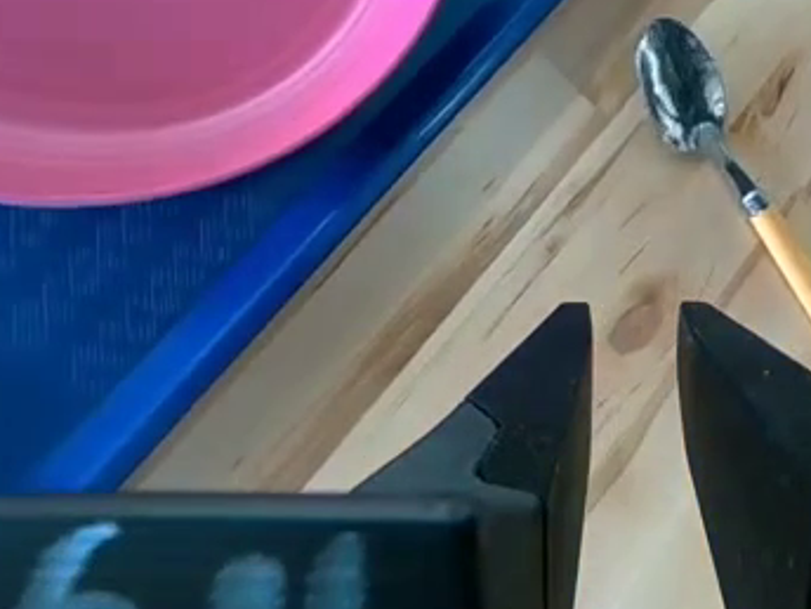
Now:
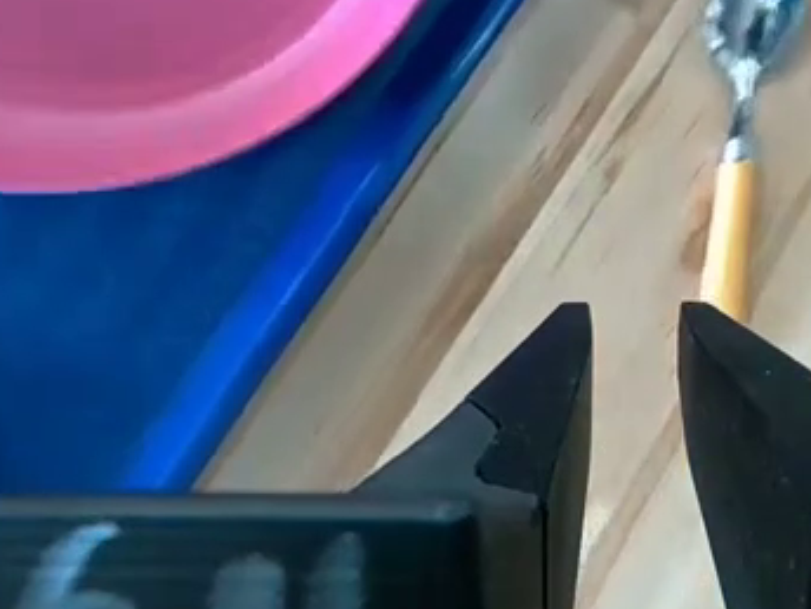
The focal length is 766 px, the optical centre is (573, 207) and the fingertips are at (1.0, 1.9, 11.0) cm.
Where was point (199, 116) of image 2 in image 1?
[181, 142]
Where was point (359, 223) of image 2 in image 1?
[307, 266]
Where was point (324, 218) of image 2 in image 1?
[273, 257]
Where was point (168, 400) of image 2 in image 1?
[91, 416]
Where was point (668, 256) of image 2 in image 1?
[600, 331]
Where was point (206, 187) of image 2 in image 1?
[166, 219]
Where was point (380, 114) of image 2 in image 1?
[341, 167]
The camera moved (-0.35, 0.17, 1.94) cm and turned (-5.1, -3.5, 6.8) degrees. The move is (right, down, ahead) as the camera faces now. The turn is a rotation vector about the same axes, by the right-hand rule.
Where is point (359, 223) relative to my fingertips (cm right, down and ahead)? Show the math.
Match in image 1: (307, 266)
Lens distortion: small
Without the rotation = (307, 266) rotated by (5.1, 3.5, -6.8) degrees = (364, 225)
Parallax in x = 364 − 359 = 5 px, too small to triangulate
Depth ≈ 25.7 cm
Right of the camera = (x − centre x) × depth / focal length = (359 − 573) × 25.7 / 766 = -7.2 cm
Down from the camera = (y − centre y) × depth / focal length = (223 − 207) × 25.7 / 766 = 0.5 cm
Offset = (right, down, depth) − fingertips = (-7.2, 0.5, 25.7) − (1.0, 1.9, 11.0) = (-8.2, -1.4, 14.7) cm
Between the fingers? no
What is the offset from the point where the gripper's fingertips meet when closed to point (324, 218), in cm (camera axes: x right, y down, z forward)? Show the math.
Match in image 1: (273, 257)
Lens distortion: small
Without the rotation = (273, 257) rotated by (5.1, 3.5, -6.8) degrees = (330, 220)
Parallax in x = 330 − 324 = 6 px, too small to triangulate
Depth ≈ 26.0 cm
Right of the camera = (x − centre x) × depth / focal length = (324 − 573) × 26.0 / 766 = -8.5 cm
Down from the camera = (y − centre y) × depth / focal length = (218 − 207) × 26.0 / 766 = 0.4 cm
Offset = (right, down, depth) − fingertips = (-8.5, 0.4, 26.0) − (1.0, 1.9, 11.0) = (-9.5, -1.5, 15.0) cm
Between the fingers? no
